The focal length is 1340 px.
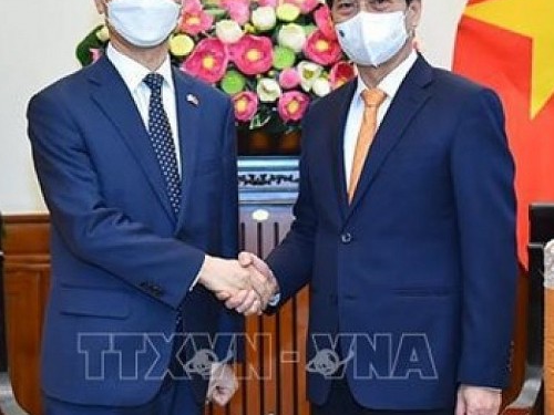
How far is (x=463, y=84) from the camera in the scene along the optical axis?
2.28 metres

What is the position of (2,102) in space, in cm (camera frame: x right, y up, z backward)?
(-88, 34, -425)

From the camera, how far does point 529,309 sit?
255cm

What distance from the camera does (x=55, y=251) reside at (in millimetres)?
2308

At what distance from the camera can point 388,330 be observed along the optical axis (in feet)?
7.39

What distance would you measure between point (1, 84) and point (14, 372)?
3.48 feet

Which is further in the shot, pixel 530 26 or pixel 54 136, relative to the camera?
pixel 530 26

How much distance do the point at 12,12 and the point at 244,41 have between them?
62.9 inches

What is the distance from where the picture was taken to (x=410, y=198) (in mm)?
2248

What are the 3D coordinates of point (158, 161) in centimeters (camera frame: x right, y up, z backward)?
(-20, 8, -227)

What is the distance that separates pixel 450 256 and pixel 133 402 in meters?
0.58

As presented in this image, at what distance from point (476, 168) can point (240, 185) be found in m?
0.86

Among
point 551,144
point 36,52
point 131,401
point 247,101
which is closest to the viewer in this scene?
point 131,401

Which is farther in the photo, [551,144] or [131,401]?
[551,144]

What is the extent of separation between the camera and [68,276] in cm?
226

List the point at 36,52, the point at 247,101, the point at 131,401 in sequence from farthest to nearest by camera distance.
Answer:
the point at 36,52 > the point at 247,101 > the point at 131,401

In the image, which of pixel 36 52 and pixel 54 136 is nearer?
pixel 54 136

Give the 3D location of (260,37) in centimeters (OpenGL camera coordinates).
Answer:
(-3, 37, -287)

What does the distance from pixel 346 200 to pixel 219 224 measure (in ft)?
0.76

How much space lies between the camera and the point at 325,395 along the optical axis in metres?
2.30

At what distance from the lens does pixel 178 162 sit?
7.51ft

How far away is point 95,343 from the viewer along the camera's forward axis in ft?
7.25

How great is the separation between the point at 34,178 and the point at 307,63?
5.25 feet
